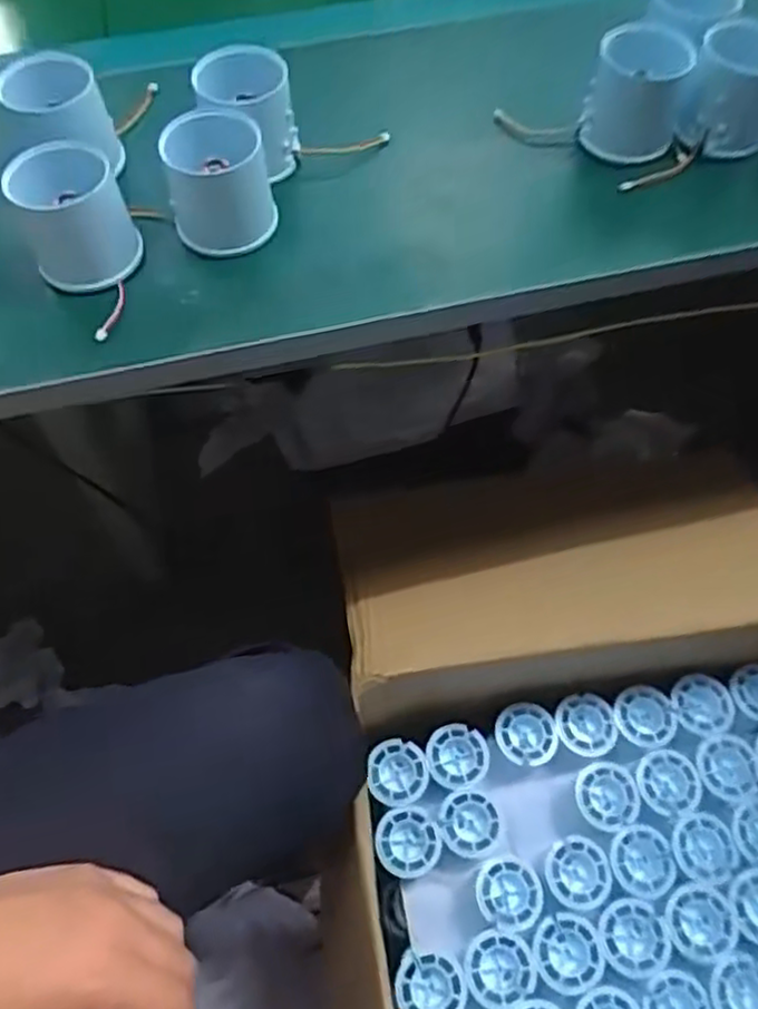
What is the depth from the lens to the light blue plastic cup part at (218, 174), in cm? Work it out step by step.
Edges: (198, 109), (231, 257)
Actual size across the view ≈ 8.1 cm
Size in the image = √((231 - 198)² + (257 - 109)²) = 152 px
Focal length ≈ 760 px
Depth = focal length × actual size / size in the image = 760 × 8.1 / 152 = 40.5 cm
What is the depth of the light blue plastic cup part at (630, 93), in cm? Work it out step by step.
Edges: (656, 23), (618, 165)
Actual size across the view ≈ 8.6 cm
Size in the image = √((656 - 618)² + (165 - 23)²) = 147 px
Depth = focal length × actual size / size in the image = 760 × 8.6 / 147 = 44.5 cm
